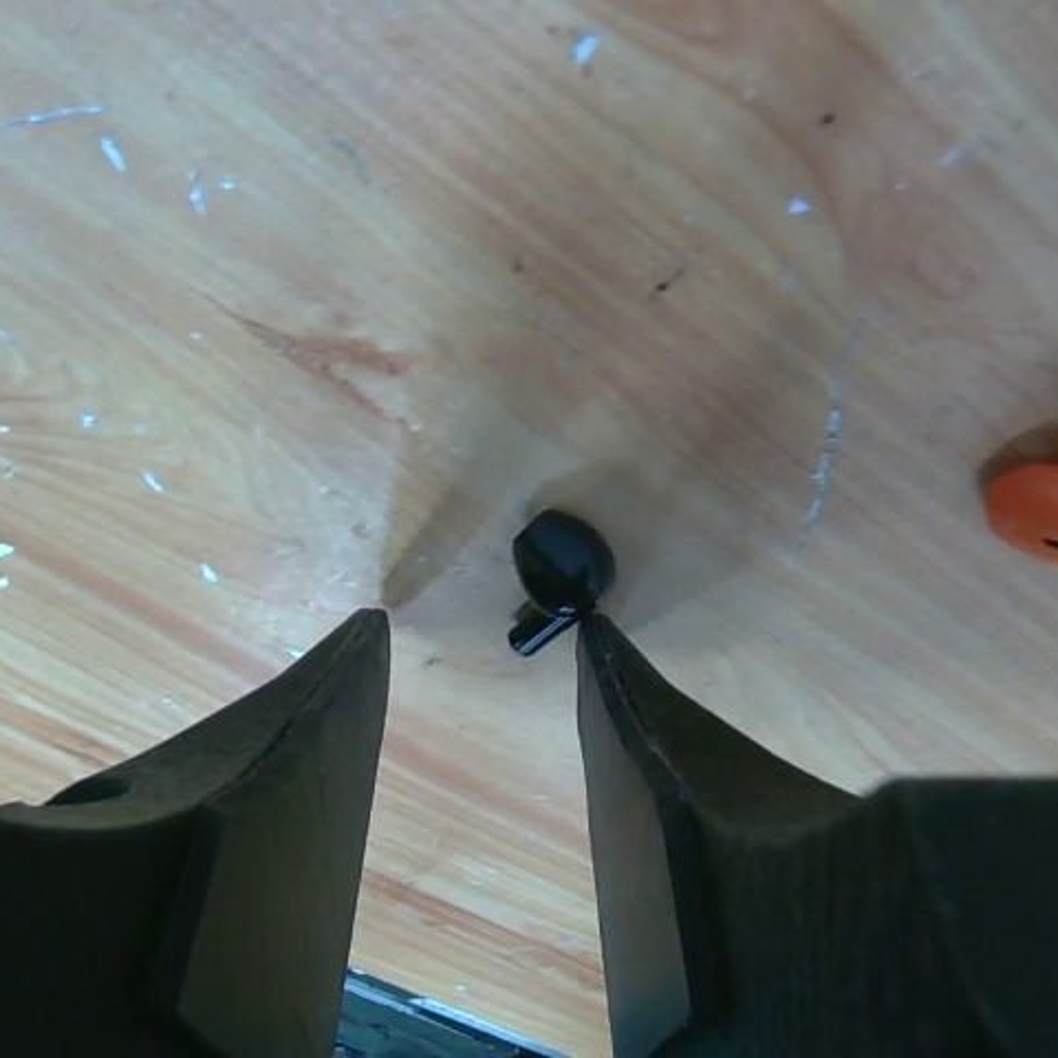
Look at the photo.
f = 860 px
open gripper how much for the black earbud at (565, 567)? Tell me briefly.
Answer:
Just about 0.6 inches.
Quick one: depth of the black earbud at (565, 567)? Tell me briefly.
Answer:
About 5.3 inches from the camera.
